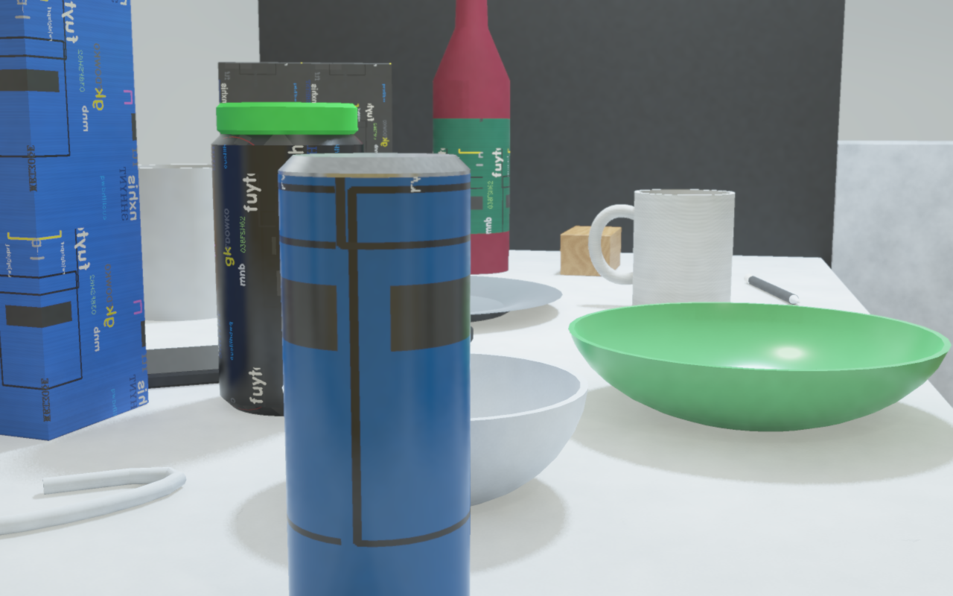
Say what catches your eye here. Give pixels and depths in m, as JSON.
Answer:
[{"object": "block", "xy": [579, 254], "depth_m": 1.056}, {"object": "pen", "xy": [772, 289], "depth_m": 0.931}]

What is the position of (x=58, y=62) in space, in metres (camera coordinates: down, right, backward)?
(-0.106, -0.187, -0.492)

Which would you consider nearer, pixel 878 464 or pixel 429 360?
pixel 429 360

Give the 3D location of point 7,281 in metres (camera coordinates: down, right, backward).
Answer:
(-0.008, -0.212, -0.494)

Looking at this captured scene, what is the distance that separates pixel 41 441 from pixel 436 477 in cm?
27.6

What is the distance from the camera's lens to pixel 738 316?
25.06 inches

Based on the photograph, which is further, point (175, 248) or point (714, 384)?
point (175, 248)

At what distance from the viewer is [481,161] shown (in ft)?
3.45

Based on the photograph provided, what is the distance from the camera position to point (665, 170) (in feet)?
4.04

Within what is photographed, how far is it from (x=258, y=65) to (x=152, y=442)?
591 millimetres

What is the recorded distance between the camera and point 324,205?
0.926ft

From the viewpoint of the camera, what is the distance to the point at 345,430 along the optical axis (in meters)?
0.29

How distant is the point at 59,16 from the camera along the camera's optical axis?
0.49 meters

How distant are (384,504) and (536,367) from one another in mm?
184

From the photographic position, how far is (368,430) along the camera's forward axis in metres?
0.29

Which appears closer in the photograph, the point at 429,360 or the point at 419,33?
the point at 429,360

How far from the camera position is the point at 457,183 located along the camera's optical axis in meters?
0.29

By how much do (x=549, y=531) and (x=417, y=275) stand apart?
0.14m
